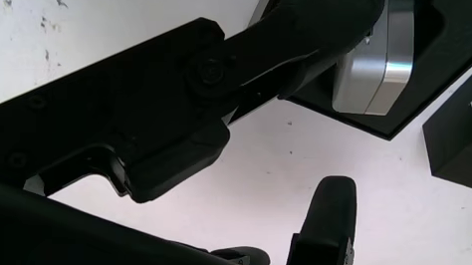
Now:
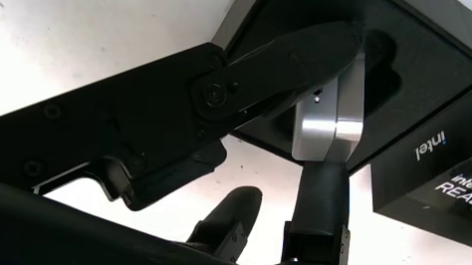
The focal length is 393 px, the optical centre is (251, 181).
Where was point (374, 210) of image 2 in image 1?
[433, 174]
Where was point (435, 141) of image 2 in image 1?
out of view
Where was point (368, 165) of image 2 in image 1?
[421, 135]
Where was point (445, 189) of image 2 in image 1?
out of view
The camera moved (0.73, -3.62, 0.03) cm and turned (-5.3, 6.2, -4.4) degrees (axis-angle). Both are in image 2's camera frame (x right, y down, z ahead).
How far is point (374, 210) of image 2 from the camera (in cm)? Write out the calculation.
Same point in image 1: (433, 174)
Lens distortion: small
Without the rotation = (433, 174) rotated by (5.3, -6.2, 4.4) degrees = (386, 150)
Disparity in y = 150 − 210 = -60 px
Pixels from centre = 150 − 181 = -31 px
Depth = (focal length × move down − pixels from centre × move ahead) / disparity = (393 × (-3.62) − (-31) × 0.03) / (-60) = (-1422.66 − (-0.93)) / (-60) = -1421.73 / (-60) = 23.7 cm
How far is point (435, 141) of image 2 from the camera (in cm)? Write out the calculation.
Same point in image 1: out of view, so can't triangulate
Depth ≈ 20.5 cm
